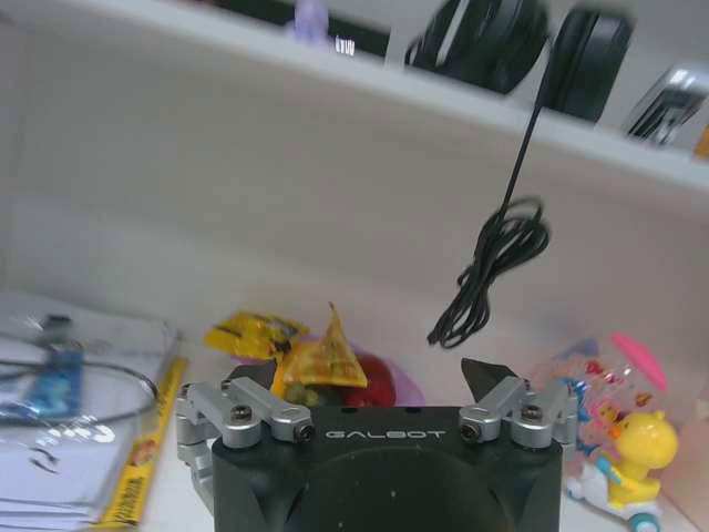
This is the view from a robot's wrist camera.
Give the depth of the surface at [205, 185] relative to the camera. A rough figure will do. 52 cm
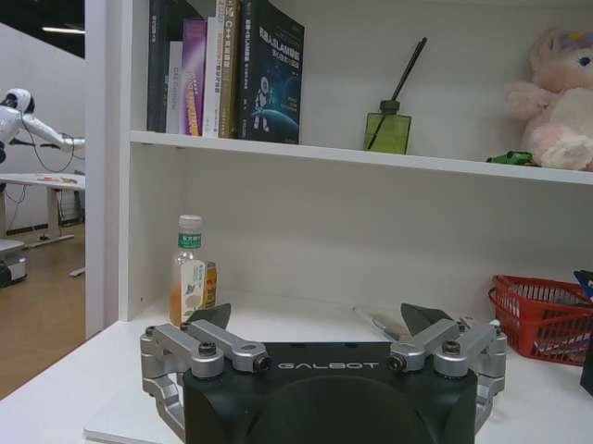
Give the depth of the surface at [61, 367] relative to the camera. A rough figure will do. 45 cm
